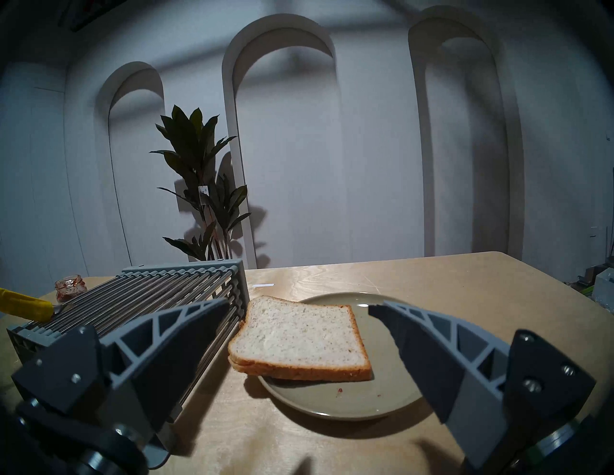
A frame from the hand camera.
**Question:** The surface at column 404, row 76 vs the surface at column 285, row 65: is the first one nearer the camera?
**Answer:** yes

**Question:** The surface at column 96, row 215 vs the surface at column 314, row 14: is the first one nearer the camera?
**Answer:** no

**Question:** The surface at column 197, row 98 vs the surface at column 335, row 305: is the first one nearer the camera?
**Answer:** no

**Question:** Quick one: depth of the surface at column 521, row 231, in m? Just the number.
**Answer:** 1.49

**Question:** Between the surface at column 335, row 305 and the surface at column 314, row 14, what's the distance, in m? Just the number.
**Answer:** 1.93

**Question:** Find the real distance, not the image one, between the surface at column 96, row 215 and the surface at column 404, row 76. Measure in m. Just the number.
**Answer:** 2.71

